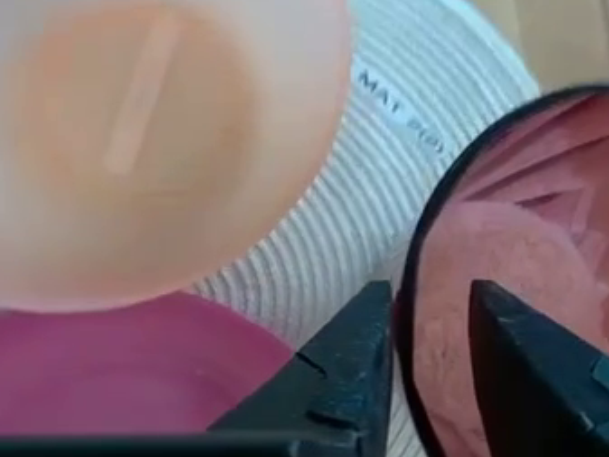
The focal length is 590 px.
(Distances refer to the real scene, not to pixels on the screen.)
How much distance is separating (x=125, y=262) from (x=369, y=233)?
10.0 centimetres

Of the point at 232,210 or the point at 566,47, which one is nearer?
the point at 232,210

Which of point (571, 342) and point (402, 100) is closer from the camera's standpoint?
point (571, 342)

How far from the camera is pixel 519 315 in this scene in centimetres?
8.5

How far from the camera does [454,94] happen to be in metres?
0.262

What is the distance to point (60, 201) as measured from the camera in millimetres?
247

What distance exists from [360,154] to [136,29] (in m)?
0.108

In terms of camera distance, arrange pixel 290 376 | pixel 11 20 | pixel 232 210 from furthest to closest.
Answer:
pixel 11 20 > pixel 232 210 > pixel 290 376

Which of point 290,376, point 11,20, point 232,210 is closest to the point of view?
point 290,376

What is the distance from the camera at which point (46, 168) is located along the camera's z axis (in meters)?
0.250

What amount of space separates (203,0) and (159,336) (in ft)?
0.464

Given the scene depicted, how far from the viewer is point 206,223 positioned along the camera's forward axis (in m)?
0.221

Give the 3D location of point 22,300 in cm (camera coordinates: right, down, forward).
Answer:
(-8.0, 2.1, 18.3)

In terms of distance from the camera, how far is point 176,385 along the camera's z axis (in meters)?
0.239

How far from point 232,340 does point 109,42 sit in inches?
5.32

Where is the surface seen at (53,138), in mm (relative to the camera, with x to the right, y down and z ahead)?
(-100, -37, 253)

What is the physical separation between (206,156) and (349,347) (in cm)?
18.7

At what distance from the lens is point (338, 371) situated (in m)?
0.072

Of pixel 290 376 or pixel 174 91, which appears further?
pixel 174 91

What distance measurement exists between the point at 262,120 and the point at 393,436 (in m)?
0.143

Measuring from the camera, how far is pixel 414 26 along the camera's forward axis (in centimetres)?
26.6

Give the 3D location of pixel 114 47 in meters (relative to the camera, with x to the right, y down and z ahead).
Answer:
(-0.078, -0.076, 0.259)

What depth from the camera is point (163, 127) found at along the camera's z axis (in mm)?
255
